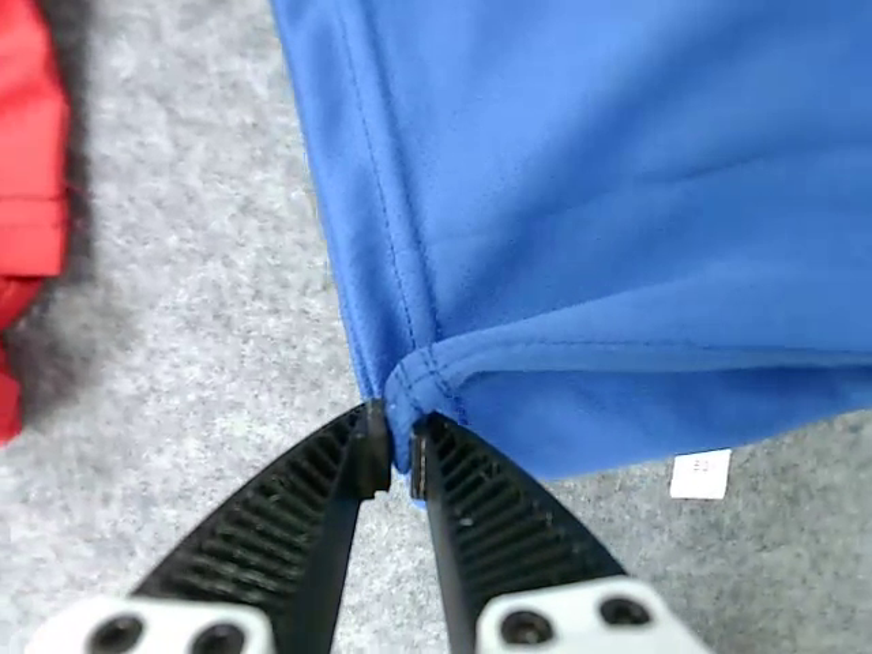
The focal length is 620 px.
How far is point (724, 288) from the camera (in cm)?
13.9
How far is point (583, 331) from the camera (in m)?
0.138
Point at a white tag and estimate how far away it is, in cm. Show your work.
Position in the image: (701, 474)
Edge pixels: (671, 472), (727, 474)
Span in the image = √((727 - 671)² + (474 - 472)²) = 56 px
True span ≈ 1.4 cm
Distance = focal length · true span / span in the image = 620 · 1.4 / 56 = 15.5 cm
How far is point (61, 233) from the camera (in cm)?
14.5
